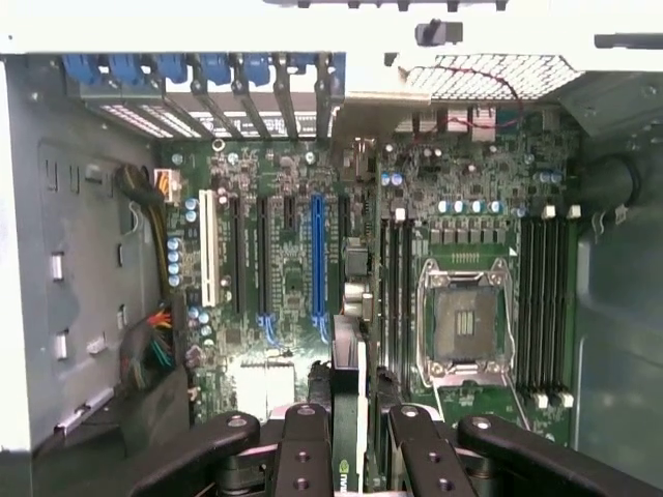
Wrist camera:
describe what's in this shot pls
A black two-fingered gripper holds a card with green on its edge over an open computer case with a green motherboard, expansion slots, memory slots and a CPU socket area inside.
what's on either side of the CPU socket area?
Banks of long, dark memory slots sit to its left and right.
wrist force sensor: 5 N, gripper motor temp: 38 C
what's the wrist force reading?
The wrist force sensor reads 5 N.
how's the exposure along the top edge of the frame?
It's blown out to near white along the top edge.
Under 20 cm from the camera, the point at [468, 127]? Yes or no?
no
